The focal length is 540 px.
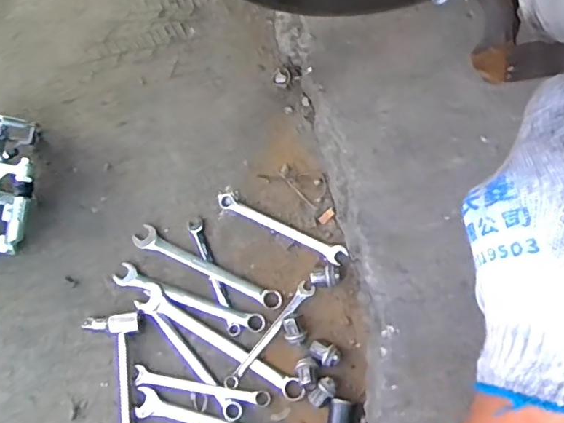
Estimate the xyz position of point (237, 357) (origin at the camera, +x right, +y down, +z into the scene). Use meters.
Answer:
(-0.053, 0.174, 0.646)

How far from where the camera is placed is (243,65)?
29.56 inches

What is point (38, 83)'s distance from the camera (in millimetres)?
742

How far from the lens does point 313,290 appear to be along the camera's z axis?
66.9 centimetres

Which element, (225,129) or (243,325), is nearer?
(243,325)

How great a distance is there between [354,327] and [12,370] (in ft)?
1.409

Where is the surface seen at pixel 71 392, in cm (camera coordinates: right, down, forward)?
(-25.3, 21.8, 64.4)

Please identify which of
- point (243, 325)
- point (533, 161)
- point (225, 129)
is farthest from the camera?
point (225, 129)

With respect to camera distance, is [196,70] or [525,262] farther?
[196,70]

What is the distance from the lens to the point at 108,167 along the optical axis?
2.323 feet

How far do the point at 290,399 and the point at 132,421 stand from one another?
18.8cm

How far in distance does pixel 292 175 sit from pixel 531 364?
509mm

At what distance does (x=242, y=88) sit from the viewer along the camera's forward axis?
0.746 m

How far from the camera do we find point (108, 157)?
2.339 ft

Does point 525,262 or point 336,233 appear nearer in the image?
point 525,262

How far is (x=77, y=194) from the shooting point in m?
0.695

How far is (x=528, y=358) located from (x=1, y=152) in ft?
2.059

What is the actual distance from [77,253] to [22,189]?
0.101m

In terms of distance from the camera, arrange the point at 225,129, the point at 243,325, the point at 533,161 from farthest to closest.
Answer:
1. the point at 225,129
2. the point at 243,325
3. the point at 533,161

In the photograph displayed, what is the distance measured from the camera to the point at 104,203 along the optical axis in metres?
0.696

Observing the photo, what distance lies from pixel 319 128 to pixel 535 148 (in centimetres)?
49.4

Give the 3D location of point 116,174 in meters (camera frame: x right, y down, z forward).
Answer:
(-0.219, -0.049, 0.707)

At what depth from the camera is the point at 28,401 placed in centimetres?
65.3
